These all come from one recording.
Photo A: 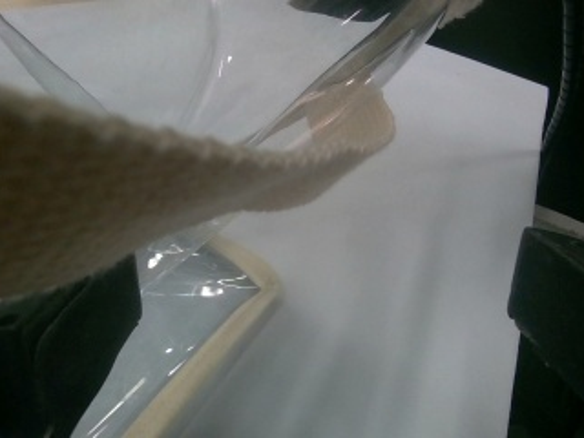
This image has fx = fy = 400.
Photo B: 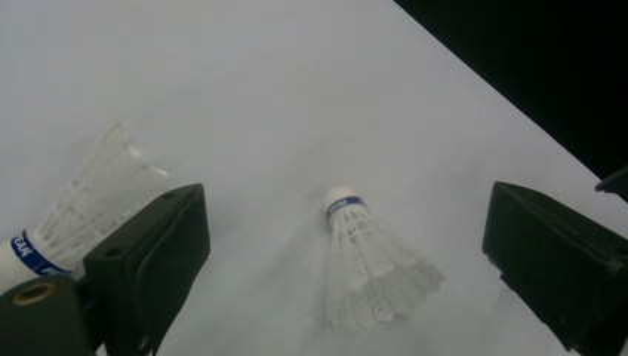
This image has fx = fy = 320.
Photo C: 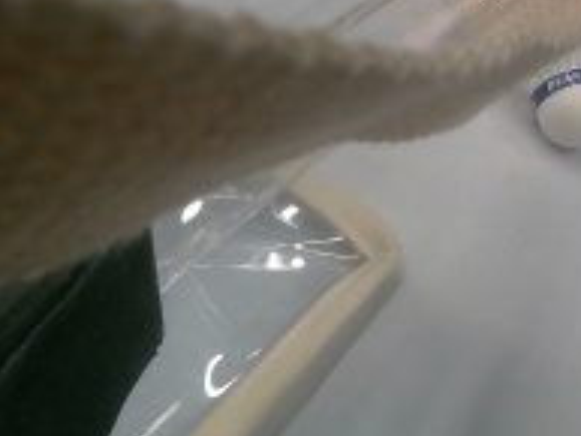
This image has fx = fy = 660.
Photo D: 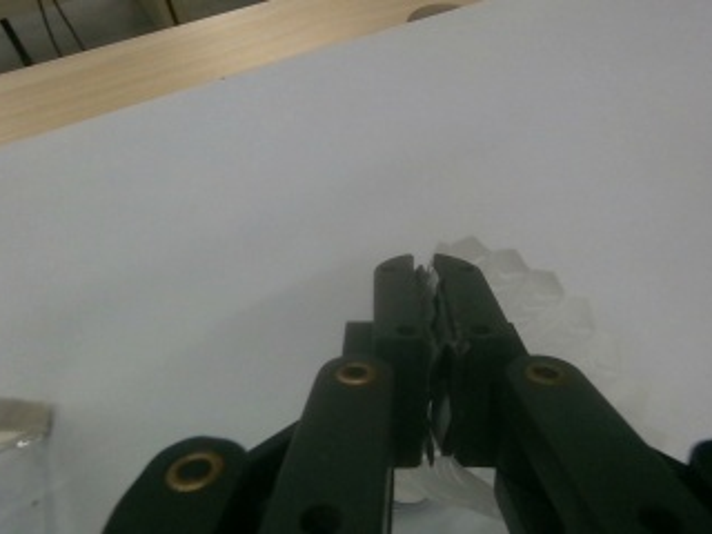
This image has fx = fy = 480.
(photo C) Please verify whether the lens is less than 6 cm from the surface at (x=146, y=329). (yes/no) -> no
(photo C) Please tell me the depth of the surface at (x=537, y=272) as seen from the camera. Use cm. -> 19.2
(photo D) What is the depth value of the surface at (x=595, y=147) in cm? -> 22.4
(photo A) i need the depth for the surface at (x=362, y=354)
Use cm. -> 17.4
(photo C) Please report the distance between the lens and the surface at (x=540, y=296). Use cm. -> 18.6
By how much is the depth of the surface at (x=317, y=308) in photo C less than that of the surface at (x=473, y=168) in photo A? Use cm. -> 15.5
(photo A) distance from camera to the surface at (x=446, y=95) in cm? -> 43.8
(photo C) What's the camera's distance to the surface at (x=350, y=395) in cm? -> 16.3
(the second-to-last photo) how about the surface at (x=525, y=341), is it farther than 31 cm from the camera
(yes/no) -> no
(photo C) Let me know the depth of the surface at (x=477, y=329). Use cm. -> 17.7
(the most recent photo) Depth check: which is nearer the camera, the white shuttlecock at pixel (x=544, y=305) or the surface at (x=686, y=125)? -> white shuttlecock at pixel (x=544, y=305)
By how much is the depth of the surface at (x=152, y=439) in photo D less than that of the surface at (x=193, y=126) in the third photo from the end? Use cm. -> 5.9
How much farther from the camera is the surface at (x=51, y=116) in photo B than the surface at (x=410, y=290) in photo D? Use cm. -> 9.2
